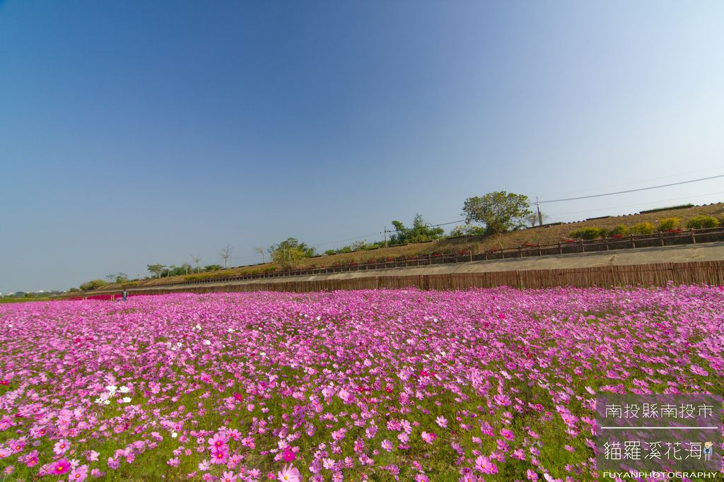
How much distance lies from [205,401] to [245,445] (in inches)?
68.1

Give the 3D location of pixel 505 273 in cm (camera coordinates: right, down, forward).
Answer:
(856, 191, 1778)

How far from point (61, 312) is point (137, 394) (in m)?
15.8

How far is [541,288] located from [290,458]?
16.8 meters

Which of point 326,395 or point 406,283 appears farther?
point 406,283

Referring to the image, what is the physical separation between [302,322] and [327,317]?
2.92 feet

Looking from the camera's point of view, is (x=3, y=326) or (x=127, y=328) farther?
(x=3, y=326)

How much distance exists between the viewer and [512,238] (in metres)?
50.6

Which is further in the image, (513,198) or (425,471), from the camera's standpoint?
(513,198)

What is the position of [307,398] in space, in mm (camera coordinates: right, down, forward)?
(-842, 2430, 4594)

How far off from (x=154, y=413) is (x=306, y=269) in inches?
1856

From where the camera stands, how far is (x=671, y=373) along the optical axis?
4625 mm

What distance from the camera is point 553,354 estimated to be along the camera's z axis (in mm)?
5473

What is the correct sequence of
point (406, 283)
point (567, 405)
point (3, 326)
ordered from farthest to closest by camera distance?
point (406, 283) > point (3, 326) > point (567, 405)

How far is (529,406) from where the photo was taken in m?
4.06

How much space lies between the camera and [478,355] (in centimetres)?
571

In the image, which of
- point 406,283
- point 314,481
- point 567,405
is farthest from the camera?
point 406,283

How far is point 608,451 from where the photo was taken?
122 inches

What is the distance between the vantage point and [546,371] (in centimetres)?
500

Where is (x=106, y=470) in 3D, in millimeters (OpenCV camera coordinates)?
(-2765, 2482, 3232)

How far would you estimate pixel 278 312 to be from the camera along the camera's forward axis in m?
11.3

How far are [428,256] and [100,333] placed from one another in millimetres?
34554

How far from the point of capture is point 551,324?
750cm
